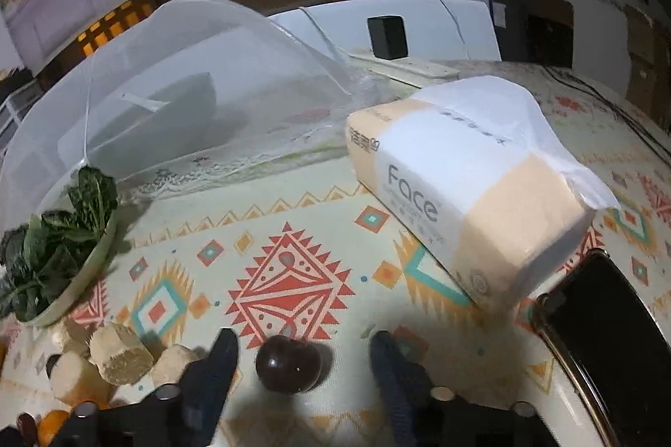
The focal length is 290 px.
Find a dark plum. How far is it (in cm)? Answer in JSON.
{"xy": [288, 364], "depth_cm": 11.4}
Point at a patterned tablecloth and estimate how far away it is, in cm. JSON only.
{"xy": [288, 283], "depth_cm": 16.8}
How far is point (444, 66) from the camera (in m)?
0.29
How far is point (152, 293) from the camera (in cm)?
19.4
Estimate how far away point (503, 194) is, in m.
0.09
